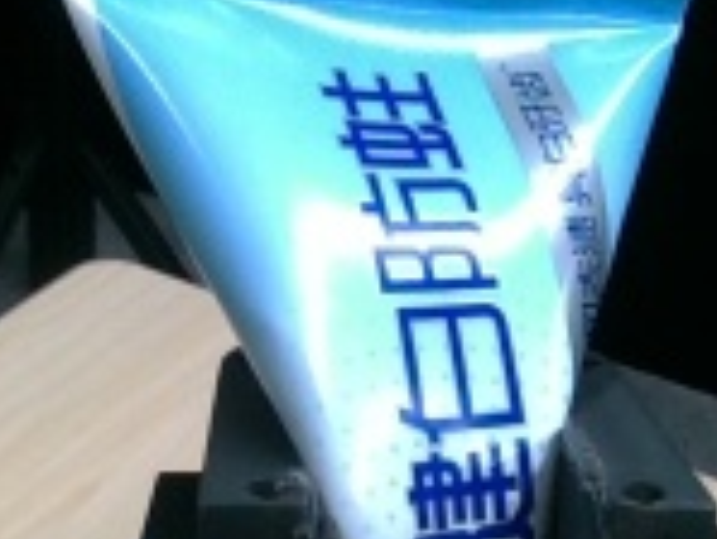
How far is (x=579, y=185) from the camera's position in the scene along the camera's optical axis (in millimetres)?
92

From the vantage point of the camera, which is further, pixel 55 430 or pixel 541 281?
pixel 55 430

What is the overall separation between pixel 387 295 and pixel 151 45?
0.029m

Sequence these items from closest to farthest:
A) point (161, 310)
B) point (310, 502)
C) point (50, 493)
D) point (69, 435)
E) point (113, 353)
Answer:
point (310, 502) < point (50, 493) < point (69, 435) < point (113, 353) < point (161, 310)

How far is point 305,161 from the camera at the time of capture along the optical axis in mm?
88

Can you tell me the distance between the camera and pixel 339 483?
3.16 inches

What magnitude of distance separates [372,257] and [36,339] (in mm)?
477

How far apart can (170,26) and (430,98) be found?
0.076ft

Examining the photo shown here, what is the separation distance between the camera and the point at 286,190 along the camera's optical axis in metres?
0.087

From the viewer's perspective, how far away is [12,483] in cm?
43.7

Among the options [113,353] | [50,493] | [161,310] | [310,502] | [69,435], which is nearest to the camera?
[310,502]

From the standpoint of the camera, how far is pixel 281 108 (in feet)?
0.294

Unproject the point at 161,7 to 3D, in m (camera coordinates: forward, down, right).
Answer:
(0.090, -0.022, -0.017)

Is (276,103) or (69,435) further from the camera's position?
(69,435)

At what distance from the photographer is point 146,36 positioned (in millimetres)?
89

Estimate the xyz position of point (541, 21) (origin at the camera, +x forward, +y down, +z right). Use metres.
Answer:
(0.100, -0.023, 0.017)

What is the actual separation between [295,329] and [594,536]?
0.090 ft

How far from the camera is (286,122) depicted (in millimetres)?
89

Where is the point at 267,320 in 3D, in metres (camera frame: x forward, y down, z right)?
(0.084, 0.004, -0.007)

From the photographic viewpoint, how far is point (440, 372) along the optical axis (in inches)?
3.30

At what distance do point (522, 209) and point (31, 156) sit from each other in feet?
4.831

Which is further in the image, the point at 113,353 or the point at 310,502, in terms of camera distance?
the point at 113,353
